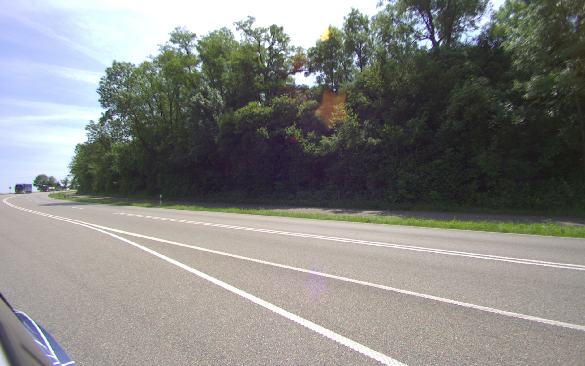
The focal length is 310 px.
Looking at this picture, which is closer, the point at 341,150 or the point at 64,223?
the point at 64,223

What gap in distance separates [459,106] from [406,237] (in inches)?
491

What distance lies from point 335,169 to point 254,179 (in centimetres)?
893

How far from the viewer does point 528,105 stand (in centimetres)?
1584

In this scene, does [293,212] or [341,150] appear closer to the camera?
[293,212]

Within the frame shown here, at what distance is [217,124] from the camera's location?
28.3 m

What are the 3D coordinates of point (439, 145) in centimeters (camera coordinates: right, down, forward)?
(887, -217, 1883)

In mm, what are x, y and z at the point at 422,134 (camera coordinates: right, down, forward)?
(8022, -2918, 19147)

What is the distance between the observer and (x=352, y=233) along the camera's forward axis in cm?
941

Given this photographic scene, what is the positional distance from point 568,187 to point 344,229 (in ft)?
41.2

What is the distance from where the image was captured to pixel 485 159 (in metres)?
16.9

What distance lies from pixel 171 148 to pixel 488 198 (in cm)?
3444

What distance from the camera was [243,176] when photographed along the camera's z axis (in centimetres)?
2963

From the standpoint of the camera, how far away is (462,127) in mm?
17335

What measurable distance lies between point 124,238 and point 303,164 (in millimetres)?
17347

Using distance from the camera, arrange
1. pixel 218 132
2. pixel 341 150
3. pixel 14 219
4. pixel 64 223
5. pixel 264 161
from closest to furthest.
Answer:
1. pixel 64 223
2. pixel 14 219
3. pixel 341 150
4. pixel 264 161
5. pixel 218 132

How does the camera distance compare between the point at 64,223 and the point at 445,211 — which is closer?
the point at 64,223

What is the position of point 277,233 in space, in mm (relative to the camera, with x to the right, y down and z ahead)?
(-460, 1528, 9714)

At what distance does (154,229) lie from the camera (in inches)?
446

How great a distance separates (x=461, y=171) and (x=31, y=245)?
20297 mm

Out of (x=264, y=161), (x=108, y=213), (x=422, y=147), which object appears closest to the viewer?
(x=108, y=213)

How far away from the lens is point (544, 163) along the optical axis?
1802 centimetres

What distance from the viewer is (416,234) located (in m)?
8.90
